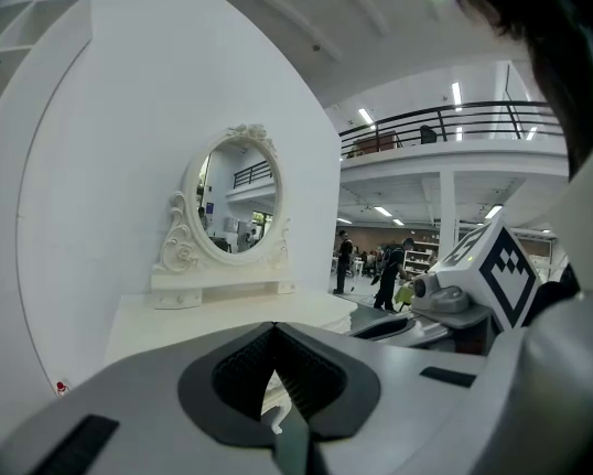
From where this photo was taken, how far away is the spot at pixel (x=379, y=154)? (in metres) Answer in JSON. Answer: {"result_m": 2.745}
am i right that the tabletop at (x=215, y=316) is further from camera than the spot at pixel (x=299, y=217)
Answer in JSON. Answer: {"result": false}
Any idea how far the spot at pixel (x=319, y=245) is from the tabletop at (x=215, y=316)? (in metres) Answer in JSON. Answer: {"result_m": 0.891}
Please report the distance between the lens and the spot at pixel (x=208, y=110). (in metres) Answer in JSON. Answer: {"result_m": 0.602}
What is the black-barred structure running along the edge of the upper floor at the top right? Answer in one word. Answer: Railing
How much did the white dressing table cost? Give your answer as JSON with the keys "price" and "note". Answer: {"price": null, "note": "The photo doesn't show what the dressing table cost, so I can't tell."}
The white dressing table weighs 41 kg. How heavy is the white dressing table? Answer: The white dressing table weighs 41 kg.
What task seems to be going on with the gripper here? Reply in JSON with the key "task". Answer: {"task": "The open gripper is facing a white dressing table, perhaps moving toward it; the exact task isn't clear"}
